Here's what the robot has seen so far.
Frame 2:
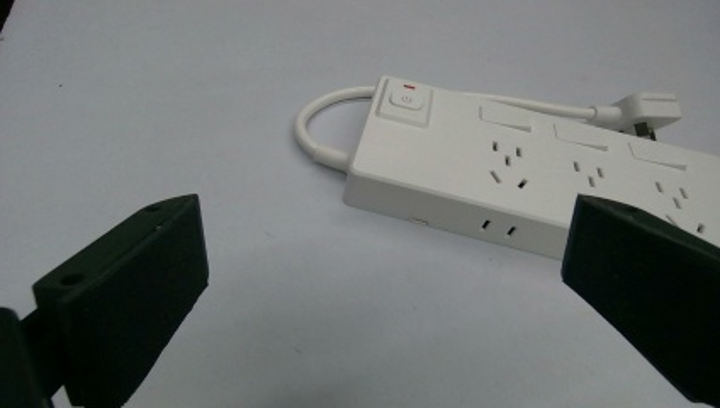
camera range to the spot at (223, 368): 0.138 m
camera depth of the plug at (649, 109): 0.226 m
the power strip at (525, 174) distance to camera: 0.187 m
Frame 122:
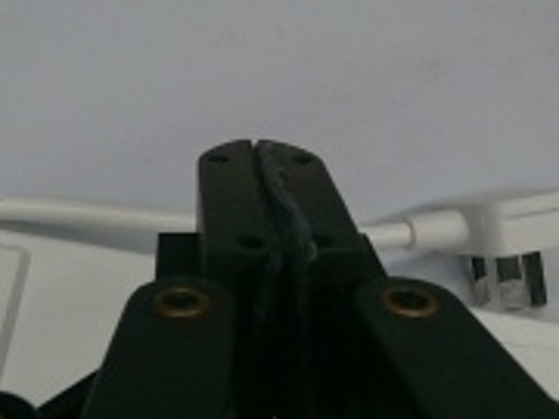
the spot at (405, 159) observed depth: 0.240 m
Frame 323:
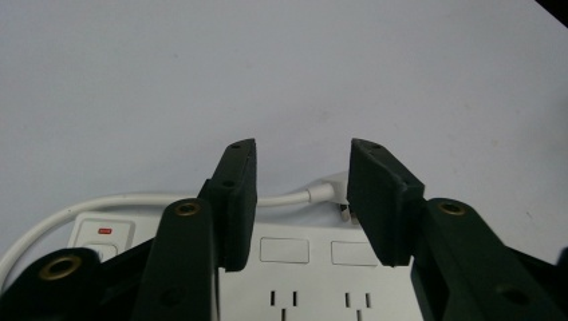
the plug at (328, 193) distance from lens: 0.197 m
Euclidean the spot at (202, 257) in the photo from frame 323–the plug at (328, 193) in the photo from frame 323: 0.146 m
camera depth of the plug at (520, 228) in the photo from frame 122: 0.198 m
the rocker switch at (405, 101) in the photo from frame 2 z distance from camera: 0.207 m
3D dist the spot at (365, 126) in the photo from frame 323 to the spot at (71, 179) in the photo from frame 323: 0.228 m
